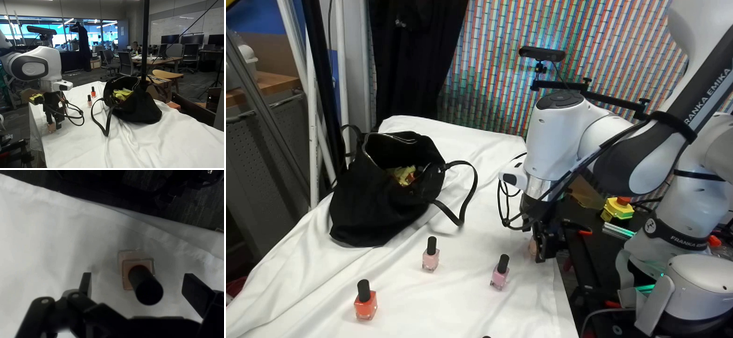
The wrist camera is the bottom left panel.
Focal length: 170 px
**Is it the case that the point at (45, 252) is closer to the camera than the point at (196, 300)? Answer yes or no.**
No

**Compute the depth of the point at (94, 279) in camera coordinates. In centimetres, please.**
18.5

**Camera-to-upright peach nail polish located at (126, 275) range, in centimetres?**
14.6

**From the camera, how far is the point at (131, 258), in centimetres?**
15.5

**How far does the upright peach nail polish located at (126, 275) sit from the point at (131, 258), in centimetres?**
1.7

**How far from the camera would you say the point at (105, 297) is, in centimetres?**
18.9

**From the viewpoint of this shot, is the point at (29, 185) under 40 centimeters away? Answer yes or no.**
Yes

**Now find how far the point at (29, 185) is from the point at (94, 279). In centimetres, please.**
11.5

